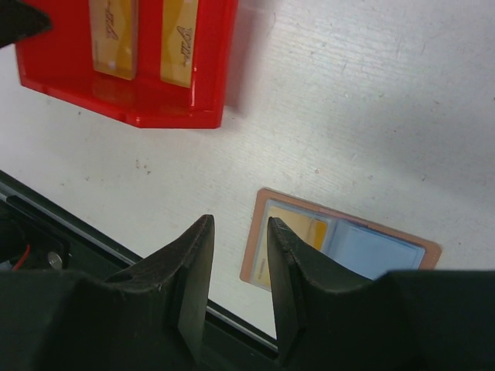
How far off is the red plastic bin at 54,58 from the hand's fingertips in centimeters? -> Looks like 25.6 centimetres.
